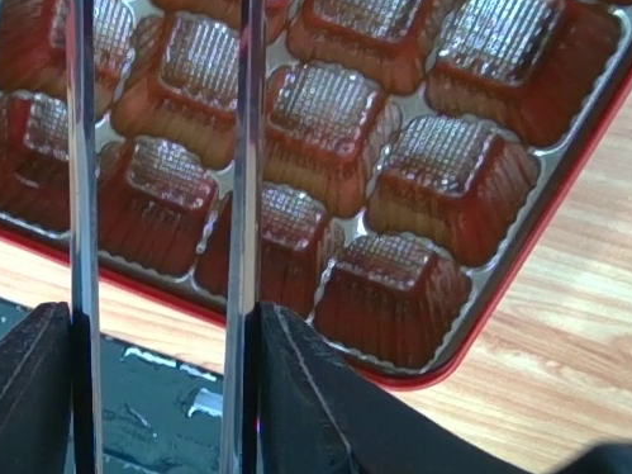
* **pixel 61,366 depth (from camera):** 0.12 m
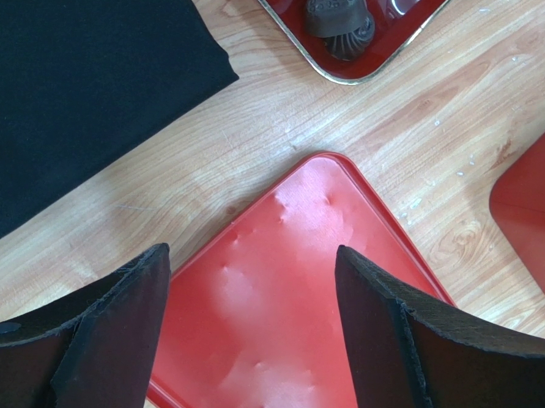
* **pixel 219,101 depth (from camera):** 0.22 m
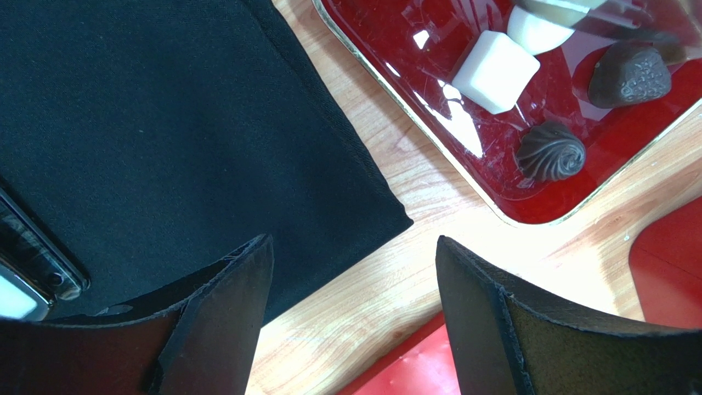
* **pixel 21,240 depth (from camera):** 0.15 m
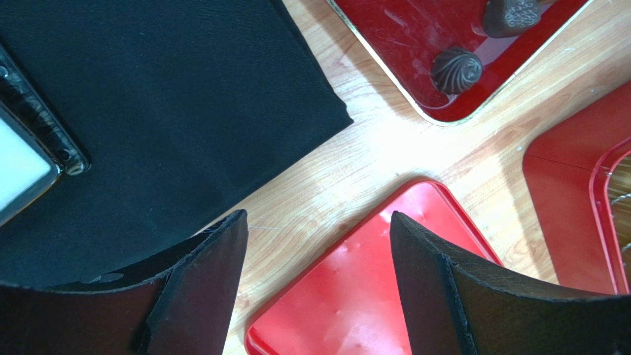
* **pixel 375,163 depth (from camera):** 0.22 m
